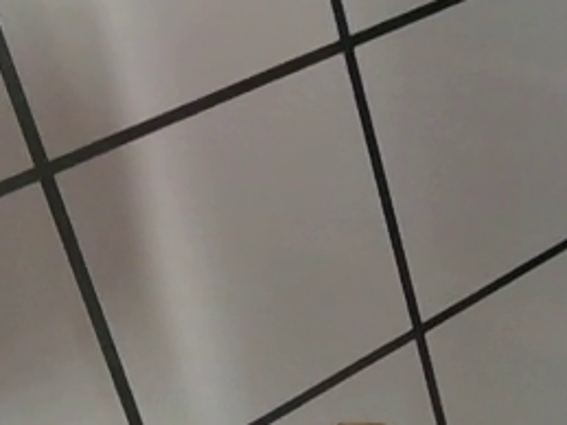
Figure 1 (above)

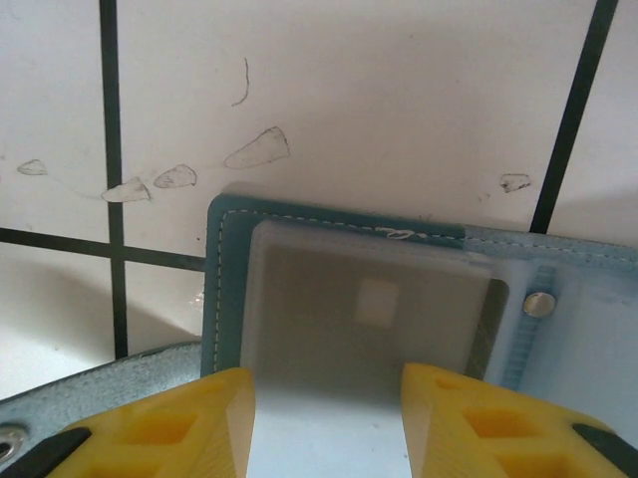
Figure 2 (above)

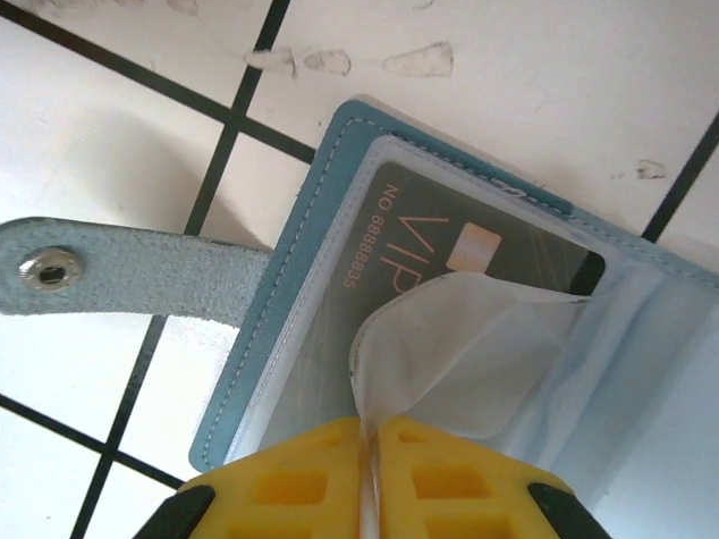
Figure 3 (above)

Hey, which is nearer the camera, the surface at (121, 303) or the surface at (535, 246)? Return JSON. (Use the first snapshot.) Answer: {"estimate": "surface at (121, 303)"}
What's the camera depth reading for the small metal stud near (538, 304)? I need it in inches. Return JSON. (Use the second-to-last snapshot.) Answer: {"estimate_in": 3.4}
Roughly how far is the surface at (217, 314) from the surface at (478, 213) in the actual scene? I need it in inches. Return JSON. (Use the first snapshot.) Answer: {"estimate_in": 4.0}
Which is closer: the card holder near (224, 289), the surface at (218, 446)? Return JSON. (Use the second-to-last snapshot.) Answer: {"estimate": "surface at (218, 446)"}
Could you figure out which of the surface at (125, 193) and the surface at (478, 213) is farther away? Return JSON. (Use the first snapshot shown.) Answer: {"estimate": "surface at (478, 213)"}
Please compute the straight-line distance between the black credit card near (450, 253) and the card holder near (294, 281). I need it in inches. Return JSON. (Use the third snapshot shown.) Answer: {"estimate_in": 1.5}
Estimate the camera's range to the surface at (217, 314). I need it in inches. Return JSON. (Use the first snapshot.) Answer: {"estimate_in": 10.1}
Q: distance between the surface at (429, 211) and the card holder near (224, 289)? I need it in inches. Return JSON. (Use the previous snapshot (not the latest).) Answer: {"estimate_in": 2.0}
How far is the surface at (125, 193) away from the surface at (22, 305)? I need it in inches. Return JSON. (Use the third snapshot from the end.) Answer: {"estimate_in": 1.6}
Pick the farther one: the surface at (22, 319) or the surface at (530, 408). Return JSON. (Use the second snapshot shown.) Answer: {"estimate": "surface at (22, 319)"}
